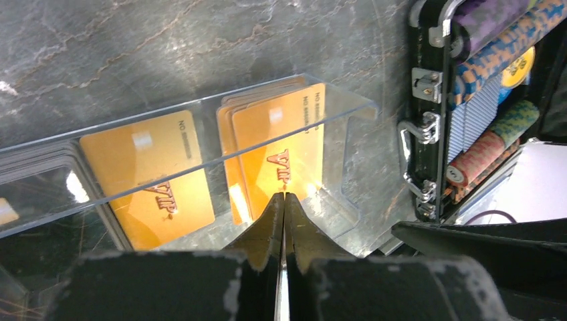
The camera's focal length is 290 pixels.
### Tell me the distance from the camera to point (541, 25). I need it in m.
0.249

### Depth of point (149, 130) from the viewer in m?
0.151

### Tell me if point (15, 277) is farther away than point (438, 170). Return a boolean.
false

### Please tell me the depth of point (503, 244) as seen from the camera. I need it in m.
0.159

### For this image, determine the depth of point (152, 47). I need it in m.
0.138

### Depth of point (69, 121) from the viewer in m?
0.134

### How far does point (15, 277) sit from point (152, 47) in m?
0.134

